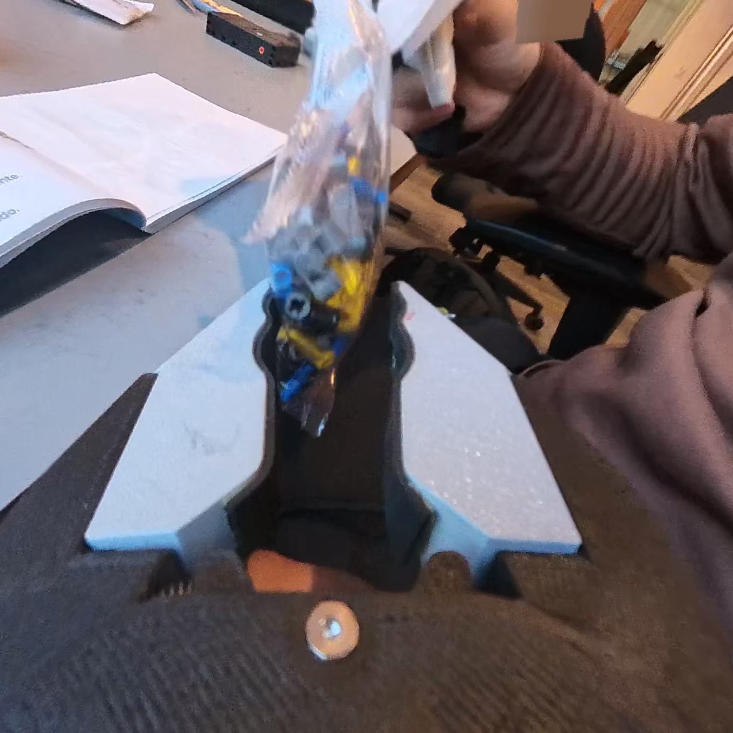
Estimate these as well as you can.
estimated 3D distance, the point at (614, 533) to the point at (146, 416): 3.2 inches.
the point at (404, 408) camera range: 3.4 inches.
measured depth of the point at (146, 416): 3.2 inches.
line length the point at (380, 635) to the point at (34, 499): 2.2 inches.
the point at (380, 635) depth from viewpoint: 2.1 inches.
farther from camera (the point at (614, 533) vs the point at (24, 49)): The point at (24, 49).
